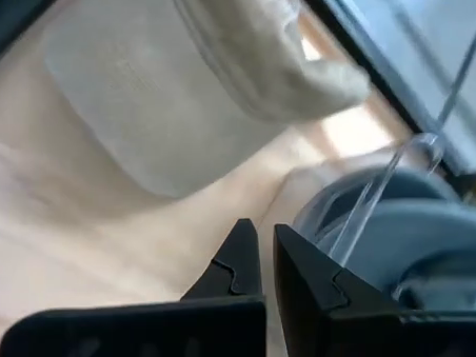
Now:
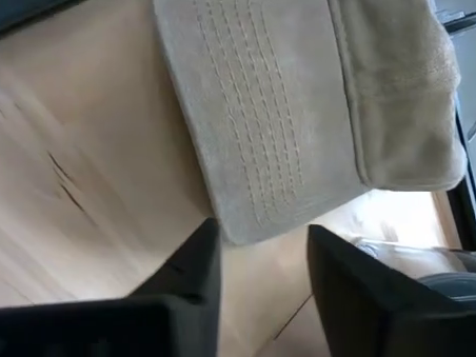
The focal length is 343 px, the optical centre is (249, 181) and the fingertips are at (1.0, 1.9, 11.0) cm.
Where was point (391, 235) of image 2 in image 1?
[331, 154]
